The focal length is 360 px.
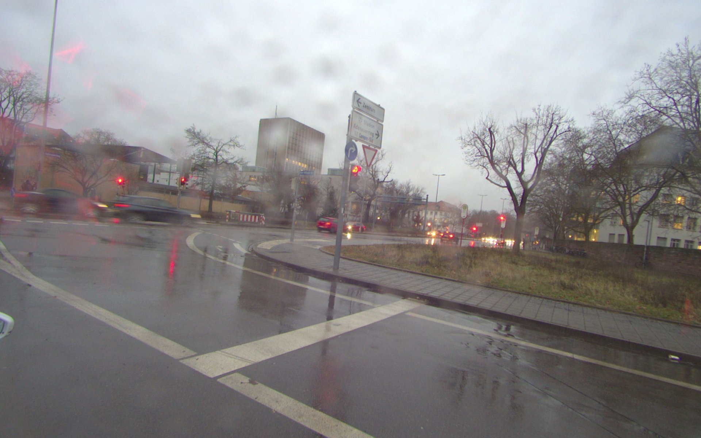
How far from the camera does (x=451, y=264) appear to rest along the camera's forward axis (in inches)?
523

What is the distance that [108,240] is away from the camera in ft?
38.3

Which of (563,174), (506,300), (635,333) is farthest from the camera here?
(563,174)

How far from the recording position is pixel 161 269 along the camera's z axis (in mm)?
8169

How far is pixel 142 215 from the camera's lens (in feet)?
61.1

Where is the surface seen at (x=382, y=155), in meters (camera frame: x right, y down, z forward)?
(0.97, -2.27, 11.57)

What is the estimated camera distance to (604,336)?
6.84m

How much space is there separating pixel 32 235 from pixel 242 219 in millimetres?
19887

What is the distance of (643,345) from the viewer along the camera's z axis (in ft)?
21.3

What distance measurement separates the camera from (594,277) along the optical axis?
14.5 m

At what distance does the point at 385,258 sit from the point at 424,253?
3.47m

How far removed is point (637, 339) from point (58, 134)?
15.4 m

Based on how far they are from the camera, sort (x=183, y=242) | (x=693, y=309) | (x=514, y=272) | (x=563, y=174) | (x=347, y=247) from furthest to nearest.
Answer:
(x=563, y=174) > (x=347, y=247) > (x=183, y=242) > (x=514, y=272) > (x=693, y=309)

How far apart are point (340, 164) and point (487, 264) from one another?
7410mm

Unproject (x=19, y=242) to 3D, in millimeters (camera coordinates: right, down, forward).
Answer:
(-9505, 363, 10299)

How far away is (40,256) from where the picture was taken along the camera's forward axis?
34.6ft

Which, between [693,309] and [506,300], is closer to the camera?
[506,300]

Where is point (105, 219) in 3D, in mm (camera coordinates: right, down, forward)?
(-12765, -479, 18625)

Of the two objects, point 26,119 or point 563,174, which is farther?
point 563,174

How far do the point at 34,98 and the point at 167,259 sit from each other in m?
8.50

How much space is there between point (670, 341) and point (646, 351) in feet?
2.83

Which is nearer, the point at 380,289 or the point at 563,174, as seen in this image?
the point at 380,289

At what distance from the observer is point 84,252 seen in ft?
29.8
